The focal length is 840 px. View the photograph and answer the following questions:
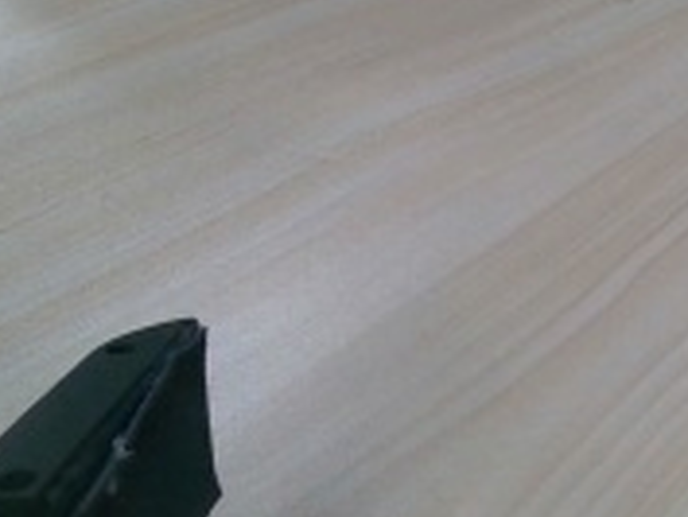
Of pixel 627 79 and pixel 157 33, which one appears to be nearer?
pixel 157 33

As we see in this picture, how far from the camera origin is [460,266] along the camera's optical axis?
7.35 inches

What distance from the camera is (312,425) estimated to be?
15.8 centimetres

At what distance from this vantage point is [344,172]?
0.193 meters

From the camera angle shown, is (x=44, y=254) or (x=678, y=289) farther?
(x=678, y=289)

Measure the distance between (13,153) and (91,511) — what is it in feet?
0.393

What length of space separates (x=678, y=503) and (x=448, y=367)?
56 mm

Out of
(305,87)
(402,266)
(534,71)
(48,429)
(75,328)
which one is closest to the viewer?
(48,429)

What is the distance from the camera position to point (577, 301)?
0.189 meters

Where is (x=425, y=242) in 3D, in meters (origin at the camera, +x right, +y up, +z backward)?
(0.019, 0.003, -0.188)

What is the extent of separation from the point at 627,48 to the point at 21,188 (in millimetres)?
172

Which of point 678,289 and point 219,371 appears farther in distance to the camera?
point 678,289

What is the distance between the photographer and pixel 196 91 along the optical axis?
0.196 metres

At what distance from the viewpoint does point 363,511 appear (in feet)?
0.494

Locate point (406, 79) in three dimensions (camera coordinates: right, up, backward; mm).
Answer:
(16, 45, -215)

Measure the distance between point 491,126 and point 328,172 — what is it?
48 mm

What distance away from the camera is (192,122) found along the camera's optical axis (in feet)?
0.626

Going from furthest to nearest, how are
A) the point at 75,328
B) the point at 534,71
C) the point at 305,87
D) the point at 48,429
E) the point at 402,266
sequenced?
the point at 534,71 > the point at 305,87 > the point at 402,266 > the point at 75,328 > the point at 48,429

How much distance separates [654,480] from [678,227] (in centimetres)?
7.2

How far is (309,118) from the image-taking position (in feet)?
0.656

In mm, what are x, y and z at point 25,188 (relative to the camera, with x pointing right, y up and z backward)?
(-61, 13, -171)

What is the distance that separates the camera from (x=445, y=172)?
0.201 m

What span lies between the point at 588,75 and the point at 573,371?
97 millimetres
